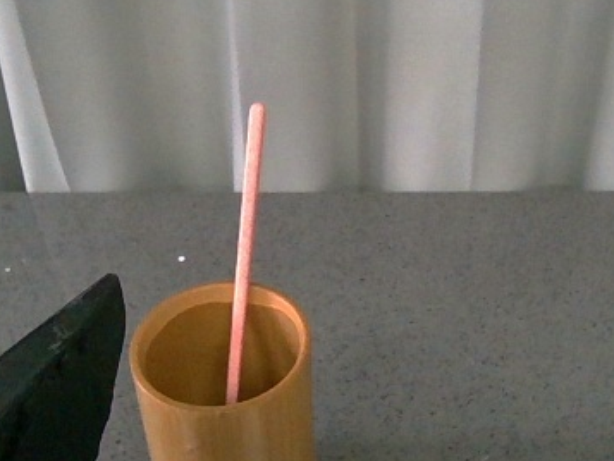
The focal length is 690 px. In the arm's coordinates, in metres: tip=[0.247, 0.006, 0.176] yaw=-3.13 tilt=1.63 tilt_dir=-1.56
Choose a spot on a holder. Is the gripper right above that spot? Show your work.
Holder: at (222, 415)
Where the gripper would land: below the picture
Gap right in the picture ~ -0.059 m
Gap up in the picture ~ 0.113 m
Picture right, in the arm's axes = (cos(yaw), sin(yaw)) = (cos(-3.13), sin(-3.13)) = (-1.000, -0.012)
Picture up, in the arm's axes = (-sin(yaw), cos(yaw)) = (0.012, -1.000)
Move = gap right * picture right + gap up * picture up = -0.059 * (-1.000, -0.012) + 0.113 * (0.012, -1.000) = (0.060, -0.112) m
Target = tip + move = (0.247, 0.006) + (0.060, -0.112) = (0.307, -0.106) m
Distance to move = sqrt(0.060**2 + (-0.112)**2) = 0.127 m
Lined up (within 0.02 m)? 0.127 >= 0.02, so no
